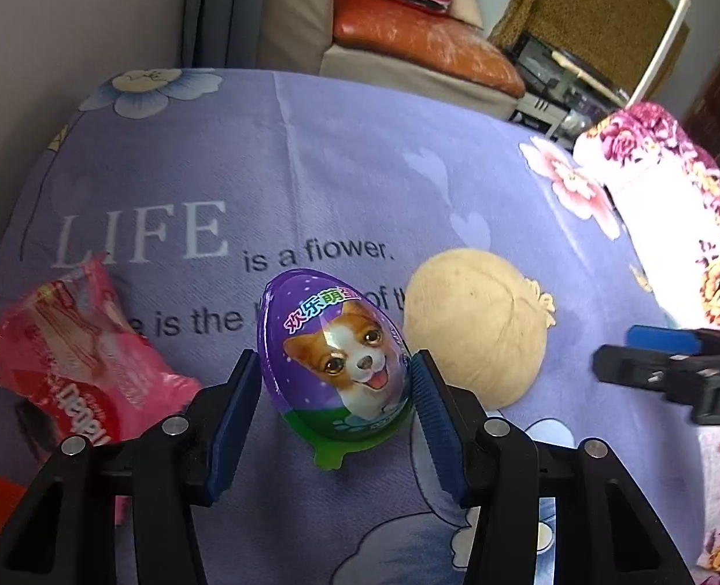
Okay, point x=464, y=104 versus point x=124, y=177: which one's closer to the camera? Return JSON.
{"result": "point x=124, y=177"}
Checking: how far is point x=195, y=450 from my camera right now? (in cm) Return JSON.
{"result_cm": 6.8}
Camera distance of point x=536, y=71? (in cm) Return JSON.
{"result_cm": 128.5}
Give me the range from the camera to point x=384, y=456. (in cm) Return JSON.
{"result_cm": 15.0}
Which is closer to where the photo was taken from, point x=589, y=245 or point x=549, y=155? Return JSON.
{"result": "point x=589, y=245"}
Roughly how far is point x=549, y=155 from point x=384, y=456 in the actual scene? (in cm) Return JSON.
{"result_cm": 39.7}
